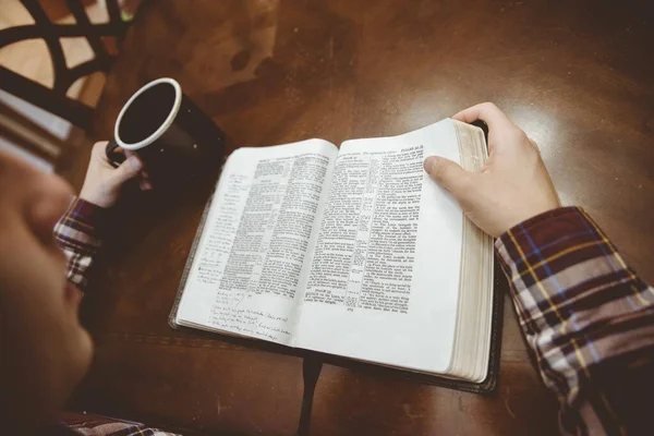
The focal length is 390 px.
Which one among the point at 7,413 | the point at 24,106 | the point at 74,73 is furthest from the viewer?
the point at 24,106

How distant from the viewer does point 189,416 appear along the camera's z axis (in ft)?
1.93

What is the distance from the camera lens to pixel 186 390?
1.97 feet

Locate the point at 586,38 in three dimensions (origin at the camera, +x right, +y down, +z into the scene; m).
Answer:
(0.38, -0.26, 0.58)

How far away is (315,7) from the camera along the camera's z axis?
0.80m

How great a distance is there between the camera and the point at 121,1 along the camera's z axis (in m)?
1.97

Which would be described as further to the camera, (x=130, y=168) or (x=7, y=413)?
(x=130, y=168)

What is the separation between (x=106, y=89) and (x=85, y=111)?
116 millimetres

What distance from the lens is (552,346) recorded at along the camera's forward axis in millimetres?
388

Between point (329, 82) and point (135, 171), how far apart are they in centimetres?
39

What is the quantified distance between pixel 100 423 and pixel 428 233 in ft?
1.71

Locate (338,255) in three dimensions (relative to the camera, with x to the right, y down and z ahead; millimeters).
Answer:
(15, 49, 507)

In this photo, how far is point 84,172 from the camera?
34.4 inches

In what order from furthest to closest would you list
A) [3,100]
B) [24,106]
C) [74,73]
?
[24,106], [3,100], [74,73]

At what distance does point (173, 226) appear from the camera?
0.73 metres

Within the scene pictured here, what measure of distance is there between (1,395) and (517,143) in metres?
0.53

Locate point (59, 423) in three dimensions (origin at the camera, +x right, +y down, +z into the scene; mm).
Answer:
(-321, 247, 470)

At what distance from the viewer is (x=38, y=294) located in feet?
0.97

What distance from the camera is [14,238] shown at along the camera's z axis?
0.30 meters

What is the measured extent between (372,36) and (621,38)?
1.26 feet

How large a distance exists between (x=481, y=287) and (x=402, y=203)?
0.45 ft
